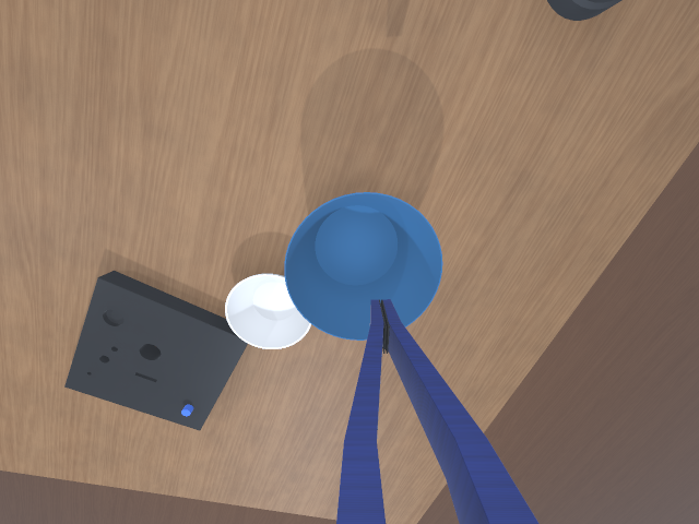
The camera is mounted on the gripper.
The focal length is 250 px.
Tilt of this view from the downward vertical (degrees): 20 degrees
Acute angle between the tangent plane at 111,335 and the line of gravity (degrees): 90 degrees
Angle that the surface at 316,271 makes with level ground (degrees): 72 degrees
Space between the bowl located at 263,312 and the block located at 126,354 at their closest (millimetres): 7 millimeters
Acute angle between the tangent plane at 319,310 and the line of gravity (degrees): 10 degrees
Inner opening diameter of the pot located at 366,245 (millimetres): 135 millimeters
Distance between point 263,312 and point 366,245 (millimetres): 156 millimeters
